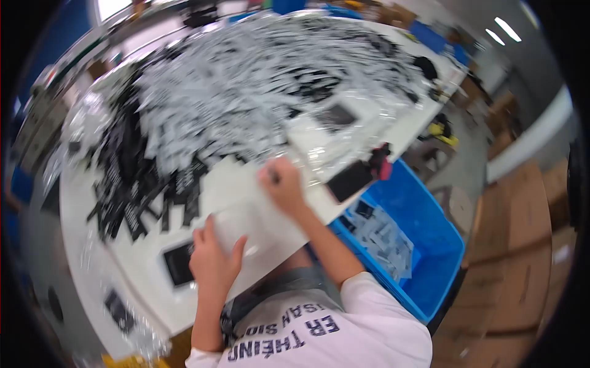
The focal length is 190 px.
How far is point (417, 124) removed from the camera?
0.655 metres

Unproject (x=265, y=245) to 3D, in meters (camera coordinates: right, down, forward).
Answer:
(-0.060, 0.124, 0.368)

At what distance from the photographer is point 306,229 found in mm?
318

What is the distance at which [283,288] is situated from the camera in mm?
457

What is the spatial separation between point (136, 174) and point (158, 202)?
0.099 m

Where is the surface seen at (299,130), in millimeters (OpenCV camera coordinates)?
(10, -119, 411)

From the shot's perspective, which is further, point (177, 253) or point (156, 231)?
point (156, 231)

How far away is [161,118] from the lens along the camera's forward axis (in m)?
0.347

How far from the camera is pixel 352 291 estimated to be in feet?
0.985

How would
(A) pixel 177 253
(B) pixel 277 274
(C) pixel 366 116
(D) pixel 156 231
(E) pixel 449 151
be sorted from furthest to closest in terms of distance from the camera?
(E) pixel 449 151
(B) pixel 277 274
(C) pixel 366 116
(D) pixel 156 231
(A) pixel 177 253

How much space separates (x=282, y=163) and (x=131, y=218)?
39.8 cm

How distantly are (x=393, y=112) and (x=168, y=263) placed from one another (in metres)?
0.702

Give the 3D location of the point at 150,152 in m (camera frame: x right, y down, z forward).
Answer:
(-0.334, -0.075, 0.338)

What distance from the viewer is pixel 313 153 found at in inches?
15.90

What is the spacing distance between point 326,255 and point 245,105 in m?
0.378

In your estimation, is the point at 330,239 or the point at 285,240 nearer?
the point at 330,239

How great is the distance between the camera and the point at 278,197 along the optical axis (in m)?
0.301

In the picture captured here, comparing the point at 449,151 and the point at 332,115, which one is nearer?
the point at 332,115

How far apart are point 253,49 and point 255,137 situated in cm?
28.2

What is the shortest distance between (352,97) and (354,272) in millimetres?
441

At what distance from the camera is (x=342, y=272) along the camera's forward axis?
336mm

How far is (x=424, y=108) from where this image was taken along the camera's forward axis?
2.352 ft

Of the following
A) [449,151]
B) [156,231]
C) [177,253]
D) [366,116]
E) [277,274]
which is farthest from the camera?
[449,151]
